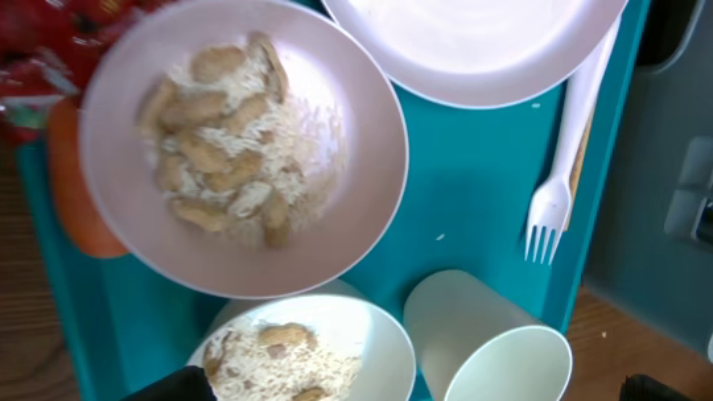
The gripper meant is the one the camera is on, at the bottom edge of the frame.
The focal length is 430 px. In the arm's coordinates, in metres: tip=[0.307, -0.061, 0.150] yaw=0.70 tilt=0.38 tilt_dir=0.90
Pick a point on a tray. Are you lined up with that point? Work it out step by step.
Tray: pixel (134, 318)
Where the gripper would land: (314, 207)
Gap right in the image: about -0.093 m
Gap up in the image: about -0.053 m
Image right, in the arm's axes = (cos(yaw), sin(yaw)) = (cos(0.70), sin(0.70)) = (0.765, 0.644)
Image up, in the arm's axes = (-sin(yaw), cos(yaw)) = (-0.644, 0.765)
Move = gap right * image right + gap up * image up = -0.093 * (0.765, 0.644) + (-0.053) * (-0.644, 0.765) = (-0.037, -0.100) m
Goal = tip + move = (0.307, -0.061) + (-0.037, -0.100) = (0.270, -0.161) m
Length of the move = sqrt((-0.037)^2 + (-0.100)^2) = 0.107 m
Lined up (within 0.02 m)? 0.107 >= 0.02, so no
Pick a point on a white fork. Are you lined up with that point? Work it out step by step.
White fork: pixel (551, 205)
Where the gripper would land: (314, 207)
Gap right in the image: about 0.153 m
Gap up in the image: about -0.016 m
Image right, in the arm's axes = (cos(yaw), sin(yaw)) = (cos(0.70), sin(0.70)) = (0.765, 0.644)
Image up, in the arm's axes = (-sin(yaw), cos(yaw)) = (-0.644, 0.765)
Move = gap right * image right + gap up * image up = 0.153 * (0.765, 0.644) + (-0.016) * (-0.644, 0.765) = (0.127, 0.086) m
Goal = tip + move = (0.307, -0.061) + (0.127, 0.086) = (0.434, 0.025) m
Length of the move = sqrt(0.127^2 + 0.086^2) = 0.153 m
Lined up (within 0.02 m)? 0.153 >= 0.02, so no
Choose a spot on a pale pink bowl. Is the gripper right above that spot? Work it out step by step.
Pale pink bowl: pixel (227, 271)
Where the gripper would land: (314, 207)
Gap right in the image: about -0.043 m
Gap up in the image: about -0.015 m
Image right, in the arm's axes = (cos(yaw), sin(yaw)) = (cos(0.70), sin(0.70)) = (0.765, 0.644)
Image up, in the arm's axes = (-sin(yaw), cos(yaw)) = (-0.644, 0.765)
Move = gap right * image right + gap up * image up = -0.043 * (0.765, 0.644) + (-0.015) * (-0.644, 0.765) = (-0.023, -0.039) m
Goal = tip + move = (0.307, -0.061) + (-0.023, -0.039) = (0.284, -0.100) m
Length of the move = sqrt((-0.023)^2 + (-0.039)^2) = 0.045 m
Lined up (within 0.02 m)? 0.045 >= 0.02, so no
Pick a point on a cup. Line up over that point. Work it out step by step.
Cup: pixel (495, 358)
Where the gripper would land: (314, 207)
Gap right in the image: about 0.099 m
Gap up in the image: about -0.101 m
Image right, in the arm's axes = (cos(yaw), sin(yaw)) = (cos(0.70), sin(0.70)) = (0.765, 0.644)
Image up, in the arm's axes = (-sin(yaw), cos(yaw)) = (-0.644, 0.765)
Move = gap right * image right + gap up * image up = 0.099 * (0.765, 0.644) + (-0.101) * (-0.644, 0.765) = (0.141, -0.014) m
Goal = tip + move = (0.307, -0.061) + (0.141, -0.014) = (0.448, -0.075) m
Length of the move = sqrt(0.141^2 + (-0.014)^2) = 0.142 m
Lined up before the move (within 0.02 m)? 0.142 >= 0.02, so no
